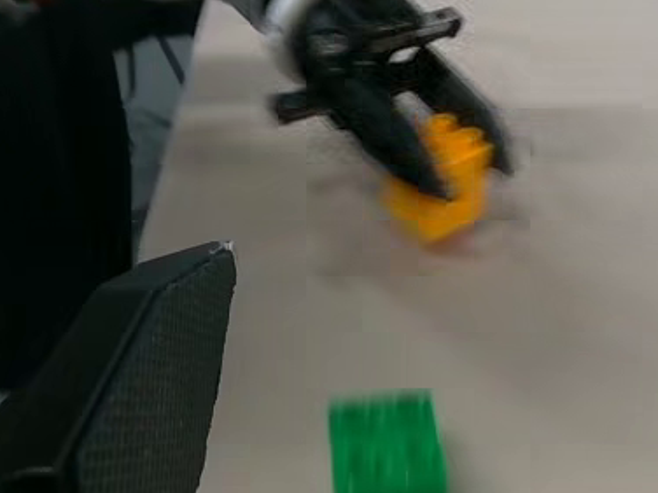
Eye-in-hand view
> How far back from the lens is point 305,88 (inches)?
11.8
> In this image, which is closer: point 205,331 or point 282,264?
point 205,331
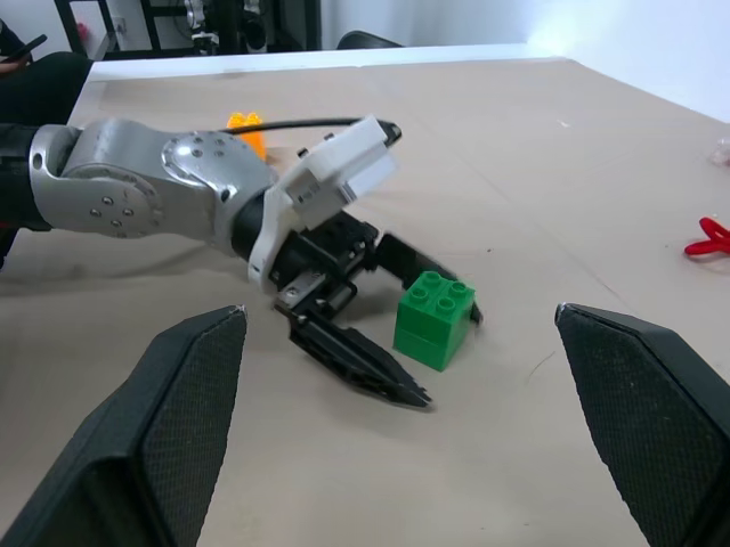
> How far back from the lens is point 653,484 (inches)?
2.7
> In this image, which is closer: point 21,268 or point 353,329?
point 353,329
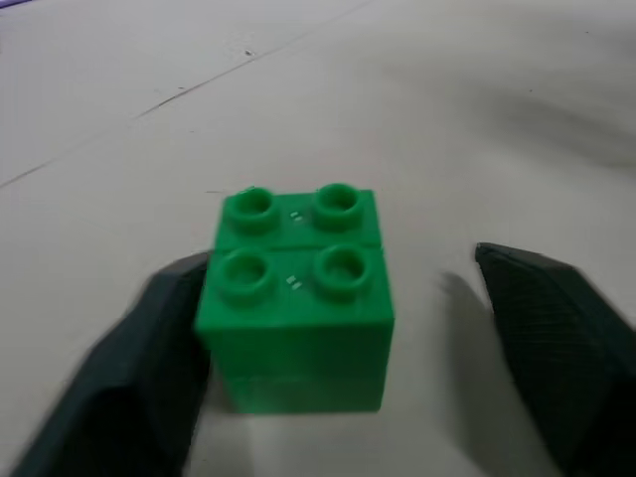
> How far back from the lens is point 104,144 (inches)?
6.5
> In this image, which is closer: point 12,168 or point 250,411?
point 250,411
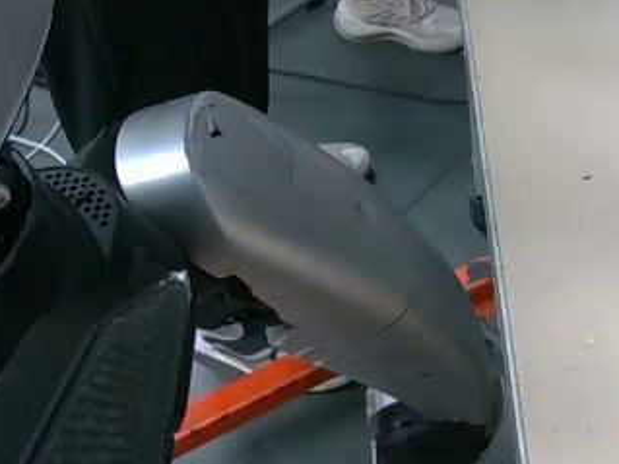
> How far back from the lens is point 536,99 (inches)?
6.2
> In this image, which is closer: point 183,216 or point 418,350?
point 183,216
